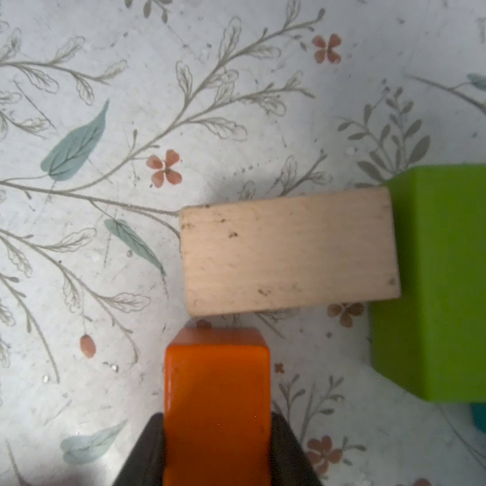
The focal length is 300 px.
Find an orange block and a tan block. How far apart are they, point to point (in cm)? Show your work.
Orange block: pixel (217, 479), depth ≈ 7.6 cm
Tan block: pixel (300, 251), depth ≈ 8.3 cm
Offset in the image plane ≈ 5.9 cm
Depth offset = 8.3 − 7.6 = 0.7 cm
Straight-line distance = √(offset in the image plane² + depth offset²) = √(5.9² + 0.7²) = 5.9 cm
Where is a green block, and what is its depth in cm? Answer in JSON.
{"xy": [449, 335], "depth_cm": 8.0}
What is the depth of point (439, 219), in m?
0.082
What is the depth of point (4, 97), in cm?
11.8
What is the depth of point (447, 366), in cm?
8.0
